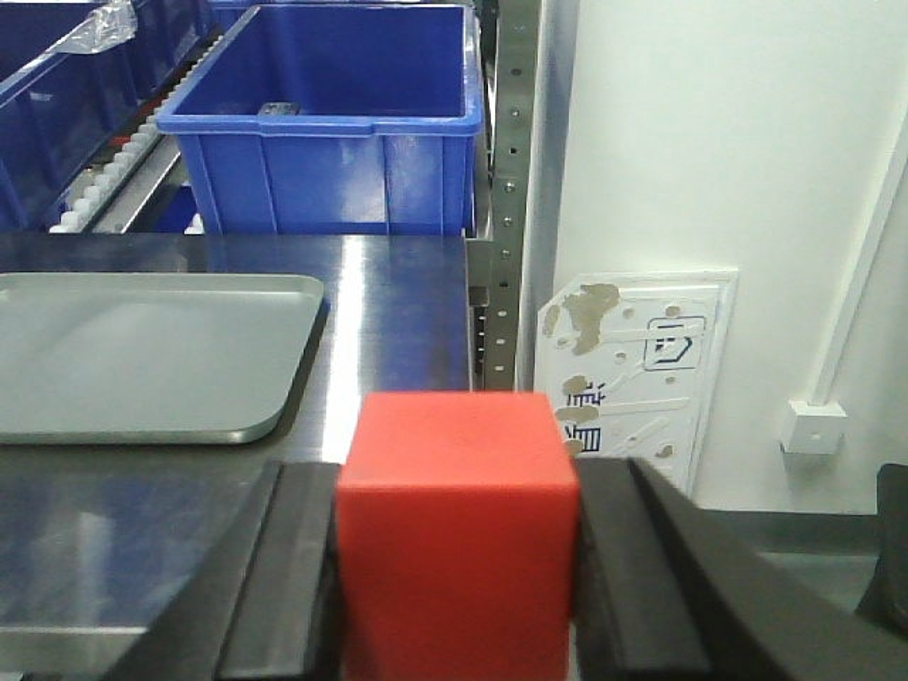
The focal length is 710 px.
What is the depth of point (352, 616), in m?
0.09
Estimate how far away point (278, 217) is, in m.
0.82
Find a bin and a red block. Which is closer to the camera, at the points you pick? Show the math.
Bin: at (373, 156), depth ≈ 77.4 cm
Red block: at (458, 483), depth ≈ 8.7 cm
Comparison: 8.7 < 77.4
Closer to the camera: red block
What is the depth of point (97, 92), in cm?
104.3
